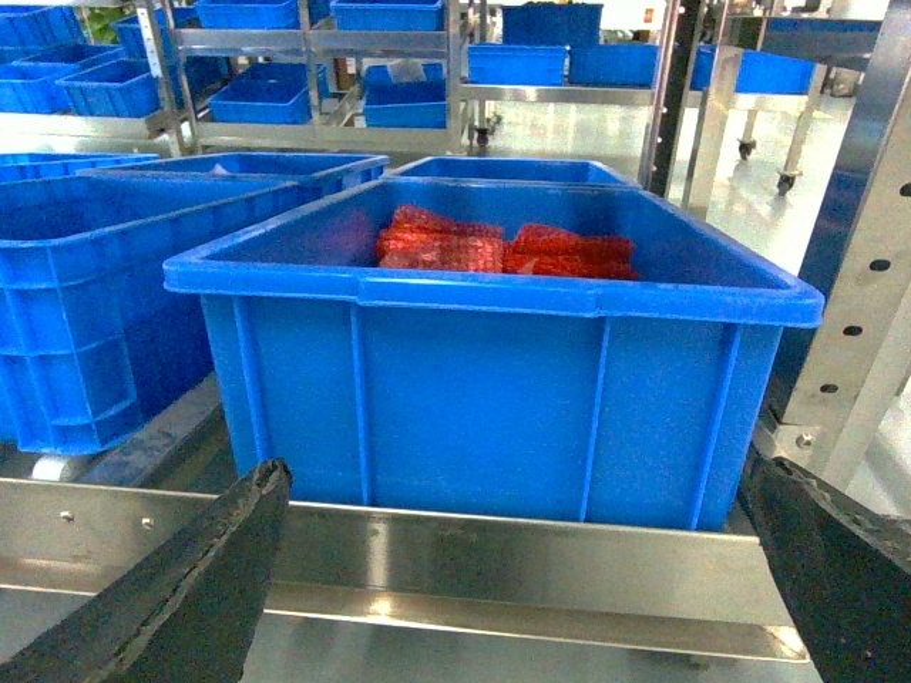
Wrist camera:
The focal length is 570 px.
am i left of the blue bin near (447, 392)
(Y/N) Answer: N
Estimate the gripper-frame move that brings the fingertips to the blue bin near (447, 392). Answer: 2.2 cm to the left, then 11.5 cm down, then 19.8 cm forward
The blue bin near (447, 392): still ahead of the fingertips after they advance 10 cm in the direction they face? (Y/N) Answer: Y
